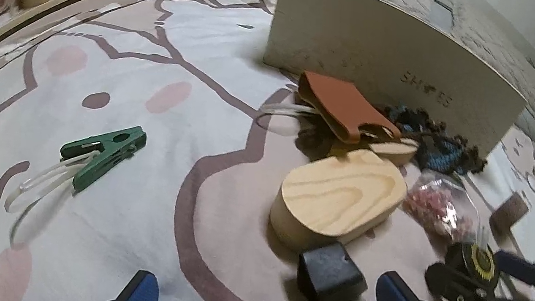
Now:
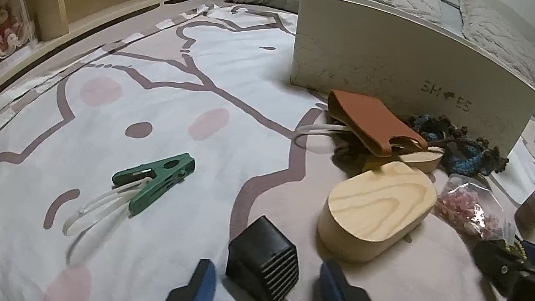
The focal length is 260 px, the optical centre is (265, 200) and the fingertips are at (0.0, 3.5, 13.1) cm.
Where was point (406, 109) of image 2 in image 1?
[382, 98]
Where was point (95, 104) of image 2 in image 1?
[58, 73]
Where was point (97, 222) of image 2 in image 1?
[40, 199]
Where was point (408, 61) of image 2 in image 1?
[389, 49]
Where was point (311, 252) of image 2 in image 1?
[259, 240]
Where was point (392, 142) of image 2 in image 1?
[363, 129]
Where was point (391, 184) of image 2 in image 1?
[355, 173]
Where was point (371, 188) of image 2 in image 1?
[332, 175]
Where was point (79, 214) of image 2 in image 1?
[20, 190]
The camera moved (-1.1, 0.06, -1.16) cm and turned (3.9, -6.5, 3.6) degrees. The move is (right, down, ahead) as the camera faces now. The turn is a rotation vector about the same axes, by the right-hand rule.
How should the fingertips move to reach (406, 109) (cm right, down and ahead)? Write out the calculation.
In image 1: (382, 98)
Lens distortion: too large to triangulate
Depth by eye ≈ 24.6 cm
Right of the camera ≈ 15.6 cm
Down from the camera ≈ -10.1 cm
From the fingertips = (right, down, depth) - fingertips = (15.6, -10.1, 24.6) - (0.0, 3.5, 13.1) = (15.6, -13.6, 11.5) cm
Between the fingers? no
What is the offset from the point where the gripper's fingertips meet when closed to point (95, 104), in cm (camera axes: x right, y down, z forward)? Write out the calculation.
In image 1: (58, 73)
Lens distortion: too large to triangulate
Depth by eye ≈ 19.2 cm
Right of the camera ≈ -15.9 cm
Down from the camera ≈ -9.0 cm
From the fingertips = (right, down, depth) - fingertips = (-15.9, -9.0, 19.2) - (0.0, 3.5, 13.1) = (-15.9, -12.5, 6.1) cm
Between the fingers? no
